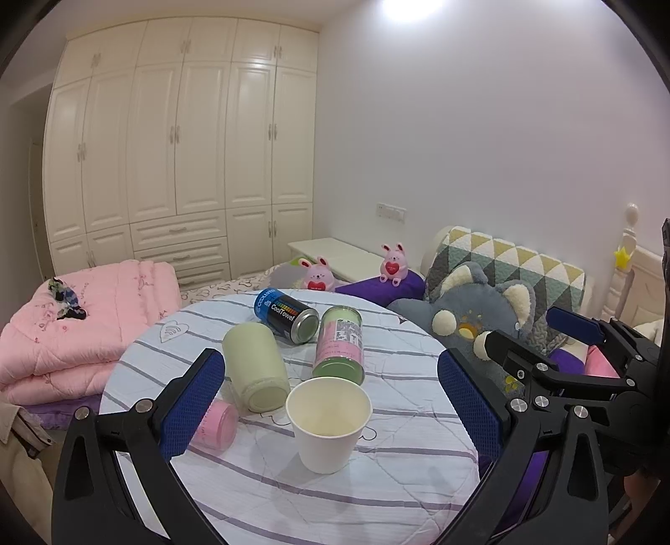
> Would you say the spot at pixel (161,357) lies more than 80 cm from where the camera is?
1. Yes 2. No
2. No
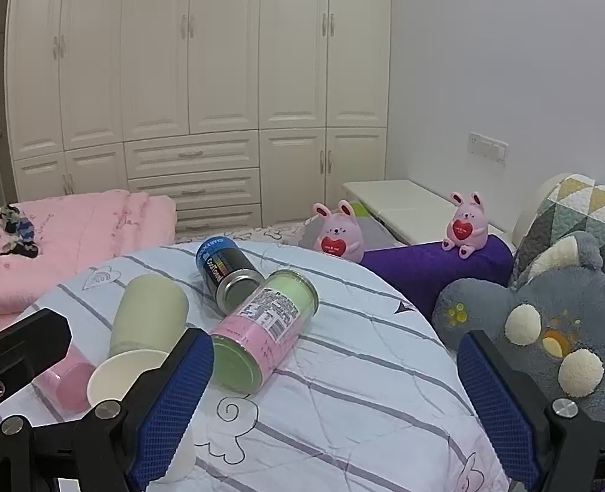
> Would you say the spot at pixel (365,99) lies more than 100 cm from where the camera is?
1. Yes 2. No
1. Yes
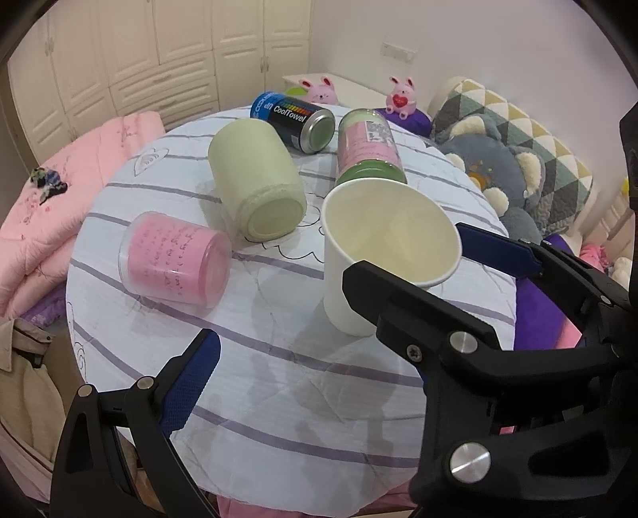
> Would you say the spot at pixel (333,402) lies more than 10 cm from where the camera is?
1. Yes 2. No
1. Yes
